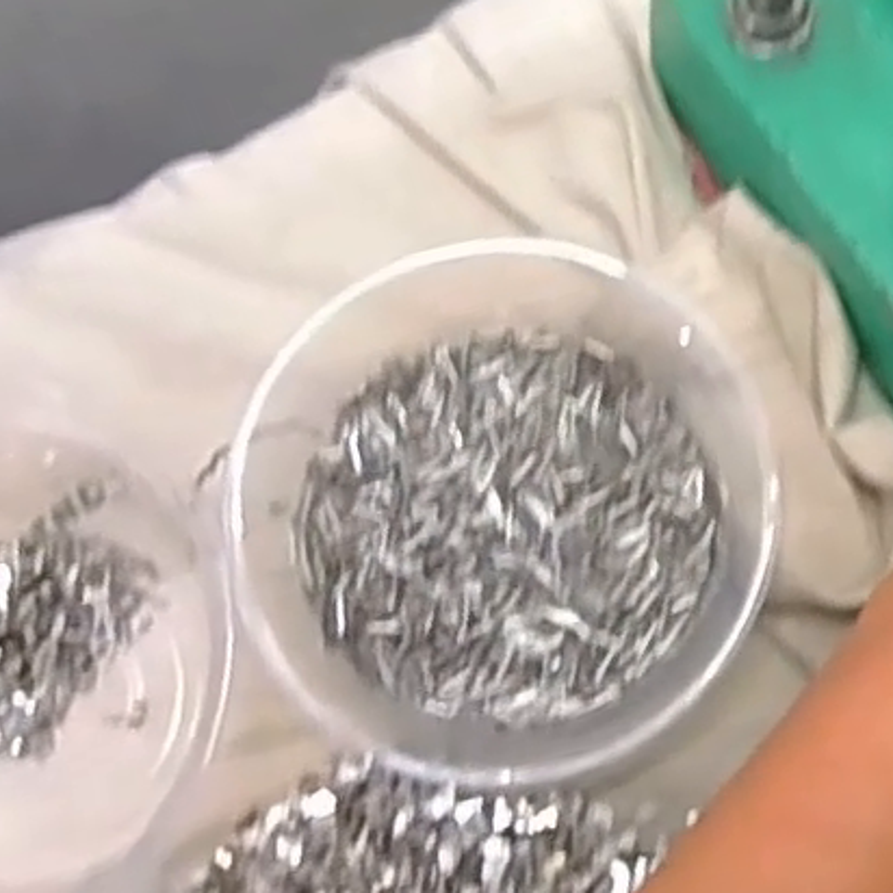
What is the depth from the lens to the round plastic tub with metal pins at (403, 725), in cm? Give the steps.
Edges: (223, 510), (781, 510)
Physical size across the view ≈ 13.6 cm
Size in pixels = 781 − 223 = 558 px
Focal length ≈ 1280 px
Distance = focal length × physical size ÷ size in pixels = 1280 × 13.6 ÷ 558 = 31.2 cm
